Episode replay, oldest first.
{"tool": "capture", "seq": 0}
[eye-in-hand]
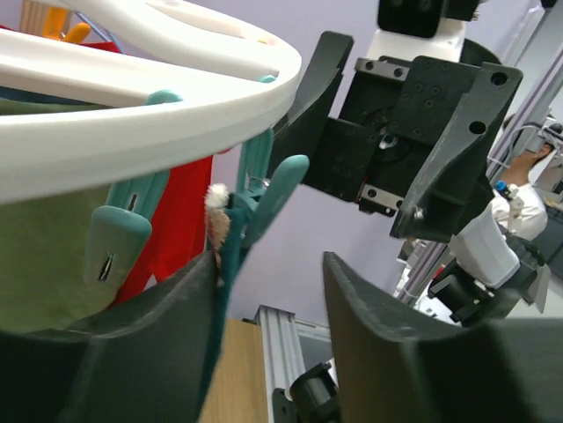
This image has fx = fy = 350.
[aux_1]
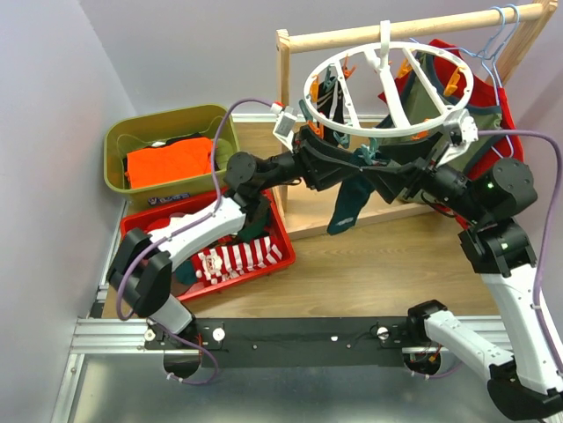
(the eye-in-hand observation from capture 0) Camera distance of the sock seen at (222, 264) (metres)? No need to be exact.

0.13

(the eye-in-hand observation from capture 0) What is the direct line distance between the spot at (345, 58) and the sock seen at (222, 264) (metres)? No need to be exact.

0.16

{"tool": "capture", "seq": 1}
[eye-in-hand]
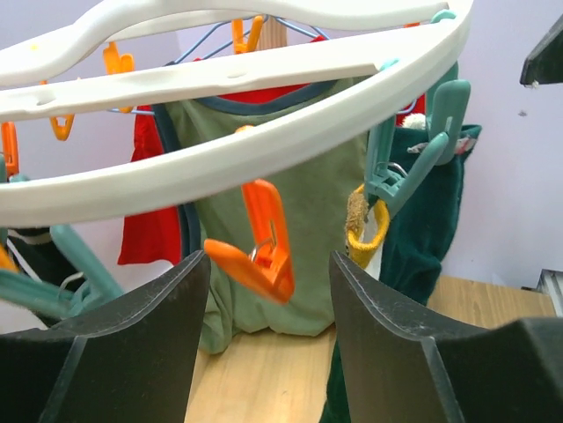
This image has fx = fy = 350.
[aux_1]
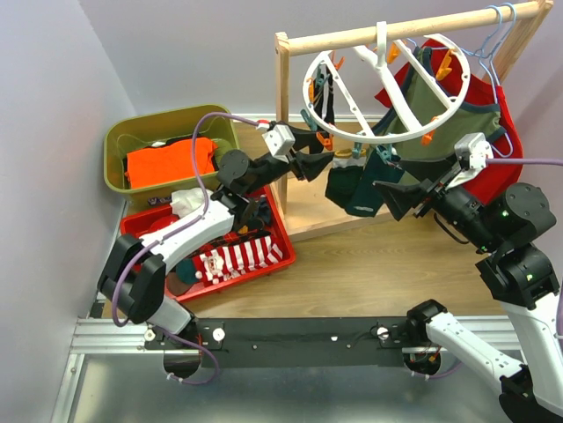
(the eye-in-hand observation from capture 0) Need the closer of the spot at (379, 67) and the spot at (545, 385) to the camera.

spot at (545, 385)

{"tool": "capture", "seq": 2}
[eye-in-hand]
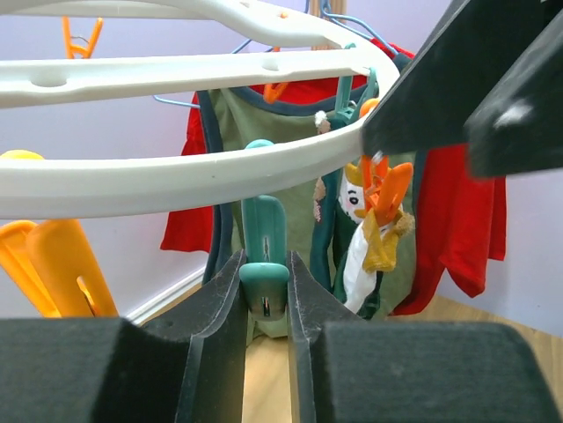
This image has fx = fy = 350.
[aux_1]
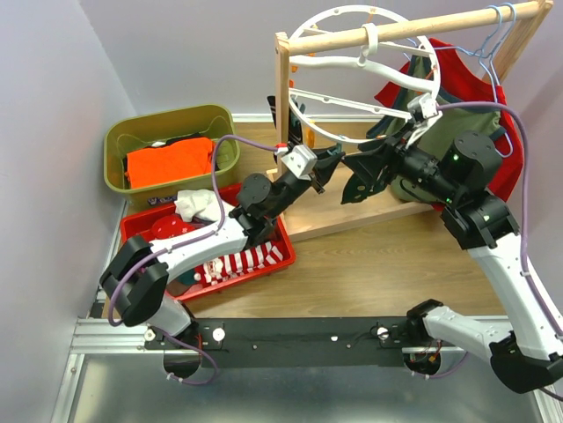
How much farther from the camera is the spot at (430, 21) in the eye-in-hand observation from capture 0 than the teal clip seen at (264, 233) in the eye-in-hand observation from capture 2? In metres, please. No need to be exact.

0.10

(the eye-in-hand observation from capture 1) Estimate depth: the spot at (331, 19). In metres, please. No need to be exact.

0.21

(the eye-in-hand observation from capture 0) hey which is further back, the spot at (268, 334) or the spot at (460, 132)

spot at (268, 334)

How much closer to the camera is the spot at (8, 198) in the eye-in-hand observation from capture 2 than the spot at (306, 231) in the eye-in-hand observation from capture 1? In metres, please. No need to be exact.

0.43

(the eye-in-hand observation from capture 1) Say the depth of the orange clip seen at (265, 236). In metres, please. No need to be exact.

0.14

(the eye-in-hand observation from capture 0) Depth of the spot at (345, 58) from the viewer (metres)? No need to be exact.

0.22

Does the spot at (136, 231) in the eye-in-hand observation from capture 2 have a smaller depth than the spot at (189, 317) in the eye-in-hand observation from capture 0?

No

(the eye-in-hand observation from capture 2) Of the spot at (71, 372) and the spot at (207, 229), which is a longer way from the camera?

spot at (207, 229)

